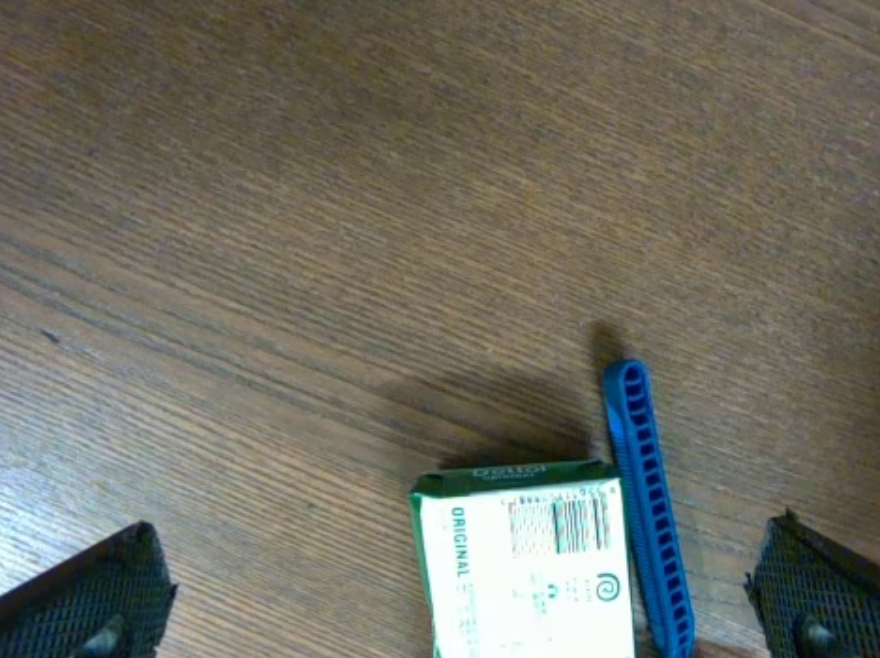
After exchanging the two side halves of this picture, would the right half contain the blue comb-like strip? No.
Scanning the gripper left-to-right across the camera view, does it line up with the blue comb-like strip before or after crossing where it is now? After.
